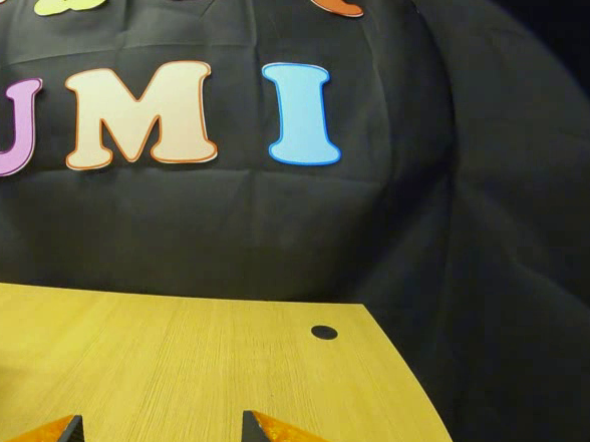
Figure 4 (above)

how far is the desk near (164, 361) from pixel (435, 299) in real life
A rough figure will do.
29 inches
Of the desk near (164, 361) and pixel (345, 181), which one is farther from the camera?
pixel (345, 181)
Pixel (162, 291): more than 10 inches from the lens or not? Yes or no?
yes
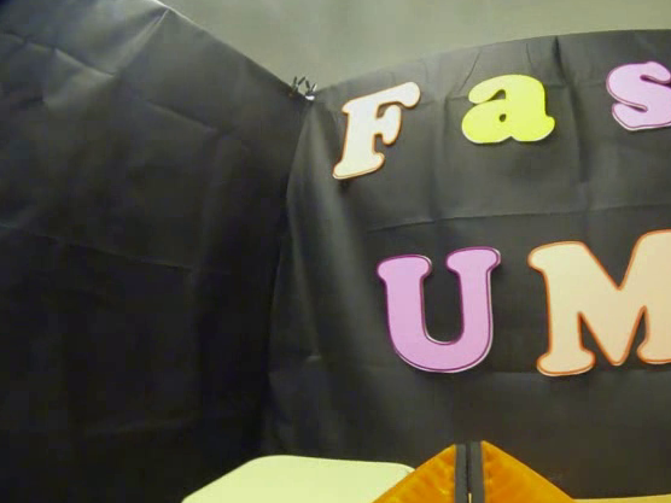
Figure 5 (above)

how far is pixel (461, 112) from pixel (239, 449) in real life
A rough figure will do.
44 inches
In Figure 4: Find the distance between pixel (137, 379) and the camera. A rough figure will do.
14 inches
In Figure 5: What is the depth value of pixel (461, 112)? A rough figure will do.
34 inches
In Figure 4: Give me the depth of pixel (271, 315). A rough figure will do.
26 inches
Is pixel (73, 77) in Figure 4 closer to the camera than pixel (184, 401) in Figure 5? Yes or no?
yes
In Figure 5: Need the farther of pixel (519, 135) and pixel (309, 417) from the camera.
pixel (309, 417)
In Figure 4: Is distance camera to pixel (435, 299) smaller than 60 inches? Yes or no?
yes
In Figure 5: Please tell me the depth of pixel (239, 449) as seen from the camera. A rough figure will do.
33 inches
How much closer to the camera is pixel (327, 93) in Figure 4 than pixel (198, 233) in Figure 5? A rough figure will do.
5 inches
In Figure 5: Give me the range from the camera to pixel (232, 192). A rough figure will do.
37 inches
